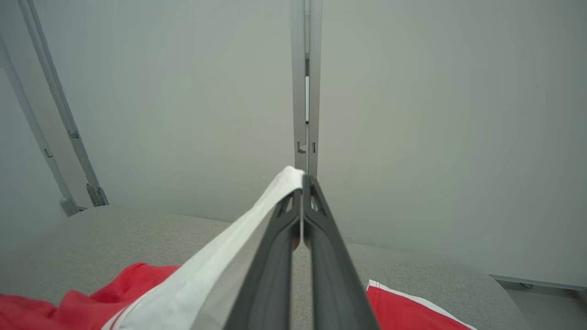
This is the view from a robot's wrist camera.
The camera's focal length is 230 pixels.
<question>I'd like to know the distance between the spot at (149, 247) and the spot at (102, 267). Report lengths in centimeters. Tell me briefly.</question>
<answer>The spot at (102, 267) lies at a distance from the spot at (149, 247) of about 7.9 cm.</answer>
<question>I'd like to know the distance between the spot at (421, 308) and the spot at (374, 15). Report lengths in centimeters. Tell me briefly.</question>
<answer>The spot at (374, 15) lies at a distance from the spot at (421, 308) of about 40.1 cm.</answer>
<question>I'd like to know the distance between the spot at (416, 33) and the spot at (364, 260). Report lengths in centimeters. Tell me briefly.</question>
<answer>The spot at (364, 260) lies at a distance from the spot at (416, 33) of about 37.5 cm.</answer>
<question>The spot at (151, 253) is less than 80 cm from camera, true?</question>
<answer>Yes</answer>
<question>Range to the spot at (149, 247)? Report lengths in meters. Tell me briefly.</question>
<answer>The spot at (149, 247) has a depth from the camera of 0.437 m.</answer>
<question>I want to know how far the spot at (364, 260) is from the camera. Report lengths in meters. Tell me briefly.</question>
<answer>The spot at (364, 260) sits 0.409 m from the camera.</answer>
